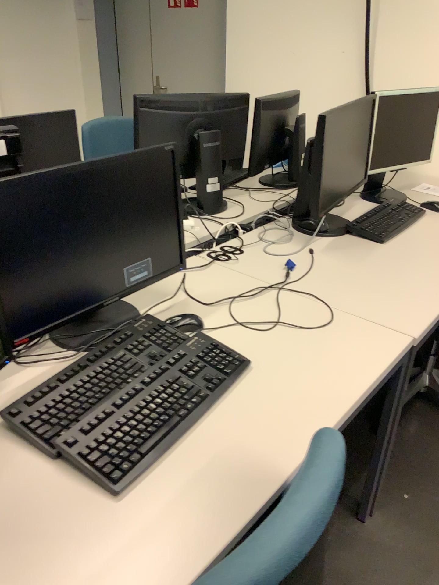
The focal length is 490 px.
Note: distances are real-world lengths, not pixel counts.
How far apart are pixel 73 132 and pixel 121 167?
1.39ft

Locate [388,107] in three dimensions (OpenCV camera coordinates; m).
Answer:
(0.74, -0.78, 2.14)

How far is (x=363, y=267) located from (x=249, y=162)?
91cm

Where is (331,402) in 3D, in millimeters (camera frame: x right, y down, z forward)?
(249, 256, 1080)

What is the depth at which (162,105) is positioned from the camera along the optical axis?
1989 mm

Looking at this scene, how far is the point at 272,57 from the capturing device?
120 inches

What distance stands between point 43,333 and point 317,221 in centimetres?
111

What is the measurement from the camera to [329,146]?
1.70 metres

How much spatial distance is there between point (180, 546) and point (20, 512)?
0.28 m

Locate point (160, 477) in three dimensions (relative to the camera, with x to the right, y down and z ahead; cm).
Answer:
(-11, 35, 89)

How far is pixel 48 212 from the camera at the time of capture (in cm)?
107

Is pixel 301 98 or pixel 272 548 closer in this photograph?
pixel 272 548

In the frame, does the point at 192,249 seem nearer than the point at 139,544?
No

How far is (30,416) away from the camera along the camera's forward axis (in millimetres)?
979

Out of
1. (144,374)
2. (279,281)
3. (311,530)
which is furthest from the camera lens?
(279,281)

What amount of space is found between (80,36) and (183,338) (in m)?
3.87

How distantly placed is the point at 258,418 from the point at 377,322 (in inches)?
20.5

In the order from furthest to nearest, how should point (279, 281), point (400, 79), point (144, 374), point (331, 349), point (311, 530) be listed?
point (400, 79)
point (279, 281)
point (331, 349)
point (144, 374)
point (311, 530)

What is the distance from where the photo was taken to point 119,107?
14.4ft

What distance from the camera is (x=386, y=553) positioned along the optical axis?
154cm

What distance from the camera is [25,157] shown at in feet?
4.53

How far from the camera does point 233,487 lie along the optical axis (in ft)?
2.86

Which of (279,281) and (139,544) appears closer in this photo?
(139,544)
